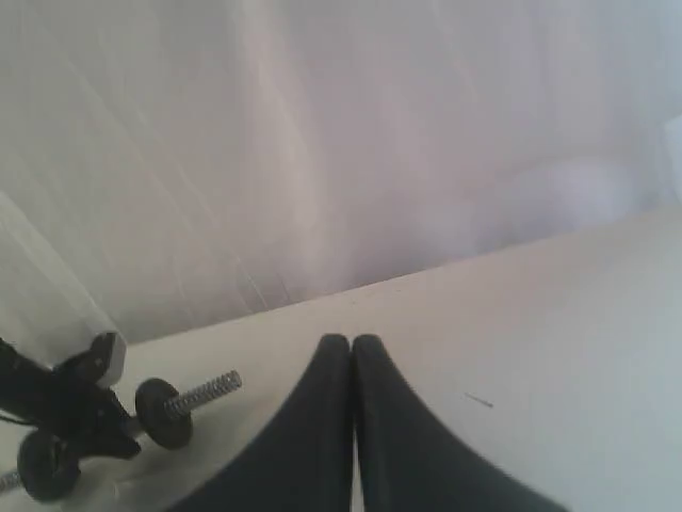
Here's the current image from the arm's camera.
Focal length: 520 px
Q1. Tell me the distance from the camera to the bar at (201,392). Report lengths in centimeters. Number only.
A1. 58.6

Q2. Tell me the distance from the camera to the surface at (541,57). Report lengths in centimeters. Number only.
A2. 68.9

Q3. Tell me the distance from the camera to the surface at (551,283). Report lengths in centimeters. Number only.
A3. 64.1

